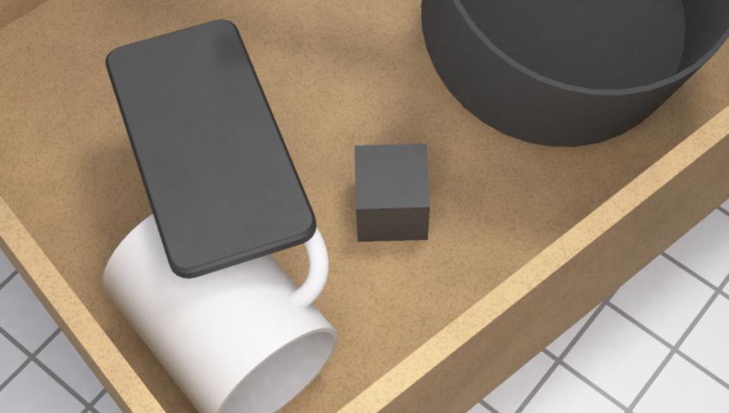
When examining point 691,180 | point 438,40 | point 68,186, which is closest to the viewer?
point 691,180

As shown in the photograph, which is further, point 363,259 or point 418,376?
point 363,259

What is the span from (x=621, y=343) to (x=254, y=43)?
0.985 feet

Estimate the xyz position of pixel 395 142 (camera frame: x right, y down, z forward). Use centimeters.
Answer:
(1.9, -4.0, 73.7)

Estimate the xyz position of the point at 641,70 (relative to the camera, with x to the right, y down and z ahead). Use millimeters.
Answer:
(167, -82, 718)

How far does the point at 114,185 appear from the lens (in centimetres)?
72.7

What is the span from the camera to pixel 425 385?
558 mm

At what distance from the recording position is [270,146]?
0.624 metres

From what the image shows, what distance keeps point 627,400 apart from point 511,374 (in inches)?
2.54

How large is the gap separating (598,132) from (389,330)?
164mm

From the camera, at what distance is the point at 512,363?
648 mm

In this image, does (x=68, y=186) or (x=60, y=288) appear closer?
(x=60, y=288)

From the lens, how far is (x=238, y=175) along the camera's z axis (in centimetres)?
61.4

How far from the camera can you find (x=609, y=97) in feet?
2.028

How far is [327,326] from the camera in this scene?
616 mm

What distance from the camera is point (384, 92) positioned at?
2.476 feet

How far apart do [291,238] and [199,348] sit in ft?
0.237
